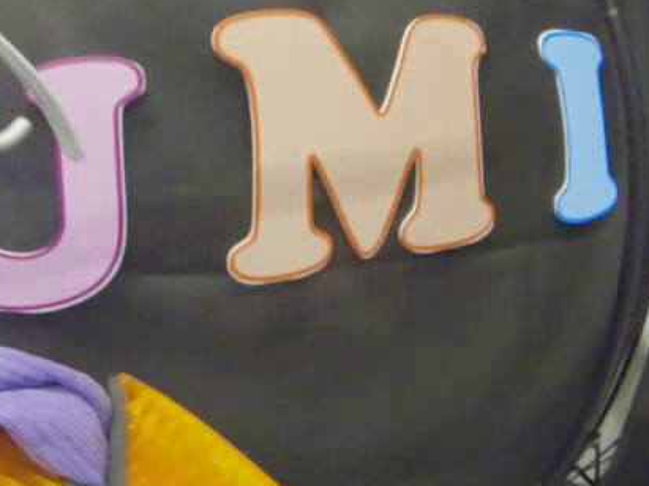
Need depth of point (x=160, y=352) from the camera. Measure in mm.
492 mm.
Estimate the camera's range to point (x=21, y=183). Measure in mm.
435 mm.
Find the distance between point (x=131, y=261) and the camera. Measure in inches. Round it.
19 in.
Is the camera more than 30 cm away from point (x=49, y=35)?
Yep.
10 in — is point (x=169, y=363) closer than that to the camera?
Nope.
